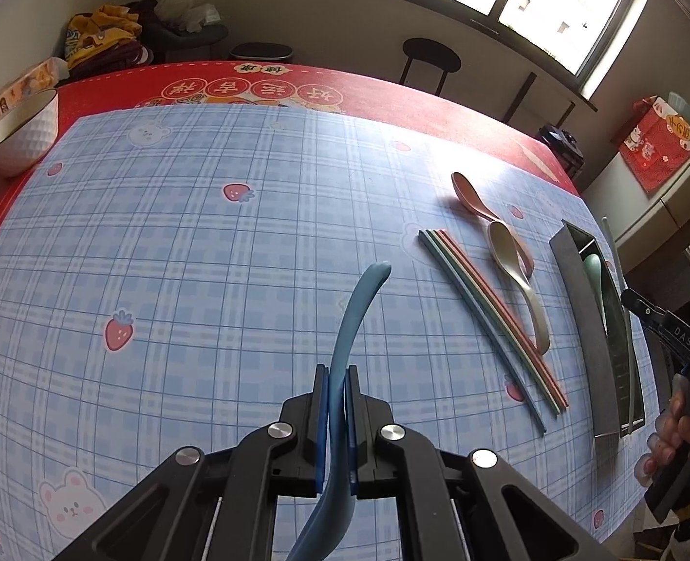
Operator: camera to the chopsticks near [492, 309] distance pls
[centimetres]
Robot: Its depth is about 25.2 centimetres.
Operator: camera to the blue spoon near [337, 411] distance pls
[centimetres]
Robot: Its depth is about 10.2 centimetres.
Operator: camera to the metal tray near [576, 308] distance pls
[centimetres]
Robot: Its depth is about 29.1 centimetres.
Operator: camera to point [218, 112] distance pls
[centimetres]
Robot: Its depth is about 32.4 centimetres.
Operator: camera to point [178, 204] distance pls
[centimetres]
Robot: Its depth is about 23.5 centimetres.
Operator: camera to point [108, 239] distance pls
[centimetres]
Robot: Its depth is about 19.9 centimetres.
